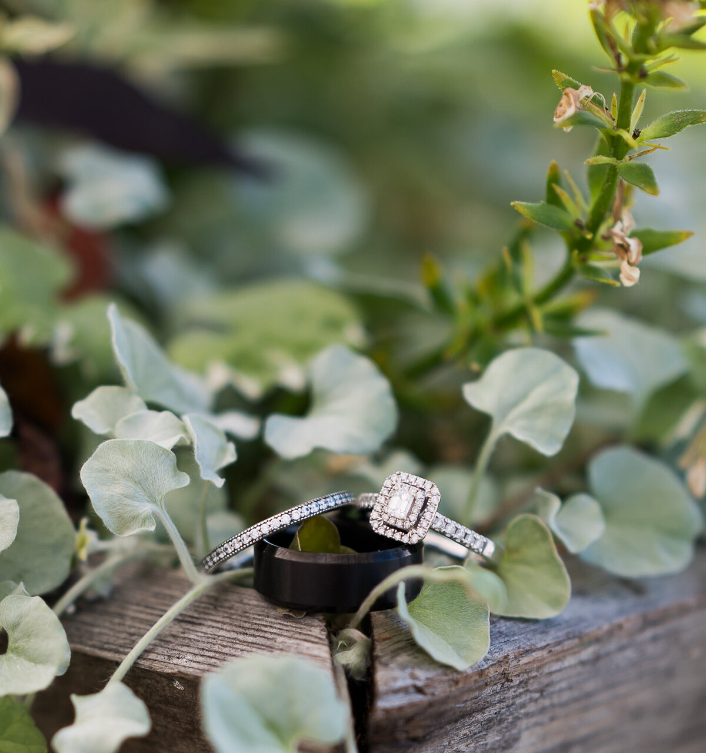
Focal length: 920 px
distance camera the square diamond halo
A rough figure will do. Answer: roughly 12 cm
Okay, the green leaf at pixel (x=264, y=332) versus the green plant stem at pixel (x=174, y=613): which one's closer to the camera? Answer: the green plant stem
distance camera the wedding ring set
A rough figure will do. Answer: roughly 12 cm
